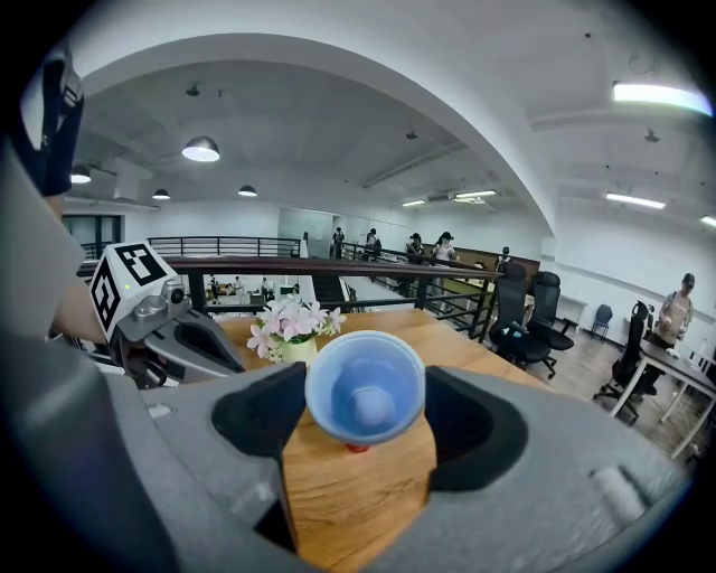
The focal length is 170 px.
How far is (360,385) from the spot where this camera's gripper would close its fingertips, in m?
0.020

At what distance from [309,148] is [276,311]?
4756 mm

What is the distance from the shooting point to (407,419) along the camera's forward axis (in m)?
0.073

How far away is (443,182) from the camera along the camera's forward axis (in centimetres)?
445.5

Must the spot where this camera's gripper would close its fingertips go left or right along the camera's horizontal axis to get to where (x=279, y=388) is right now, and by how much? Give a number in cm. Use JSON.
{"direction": "left", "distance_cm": 3.0}

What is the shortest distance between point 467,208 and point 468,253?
1619 millimetres

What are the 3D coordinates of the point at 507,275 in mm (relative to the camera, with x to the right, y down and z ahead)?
(1430, -64, 1368)

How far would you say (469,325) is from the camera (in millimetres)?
1847

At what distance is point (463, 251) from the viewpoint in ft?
17.344

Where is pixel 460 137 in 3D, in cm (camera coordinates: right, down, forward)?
(84.7, -125.7, 106.8)

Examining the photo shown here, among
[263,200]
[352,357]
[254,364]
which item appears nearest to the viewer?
[352,357]

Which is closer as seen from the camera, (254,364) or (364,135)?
(254,364)

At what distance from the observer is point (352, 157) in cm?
388.5

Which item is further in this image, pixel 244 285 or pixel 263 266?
pixel 244 285

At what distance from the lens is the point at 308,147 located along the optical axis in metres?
3.405

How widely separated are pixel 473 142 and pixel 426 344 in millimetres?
1725

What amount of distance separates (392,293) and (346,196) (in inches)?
157.32

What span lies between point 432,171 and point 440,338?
4959 mm

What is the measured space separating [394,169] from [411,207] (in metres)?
2.407

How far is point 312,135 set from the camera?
2.939 m

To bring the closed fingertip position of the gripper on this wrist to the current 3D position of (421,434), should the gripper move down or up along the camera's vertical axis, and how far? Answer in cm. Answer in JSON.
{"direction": "down", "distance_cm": 25.4}

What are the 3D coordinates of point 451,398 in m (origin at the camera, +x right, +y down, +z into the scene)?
(0.039, 0.051, 0.060)

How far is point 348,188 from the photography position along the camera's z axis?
18.073ft

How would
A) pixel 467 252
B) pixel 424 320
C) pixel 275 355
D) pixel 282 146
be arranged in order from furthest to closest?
1. pixel 467 252
2. pixel 282 146
3. pixel 424 320
4. pixel 275 355

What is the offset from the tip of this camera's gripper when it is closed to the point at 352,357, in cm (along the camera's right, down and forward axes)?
(0.1, -0.2, 0.2)

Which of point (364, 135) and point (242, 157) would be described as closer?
point (364, 135)

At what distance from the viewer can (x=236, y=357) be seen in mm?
148
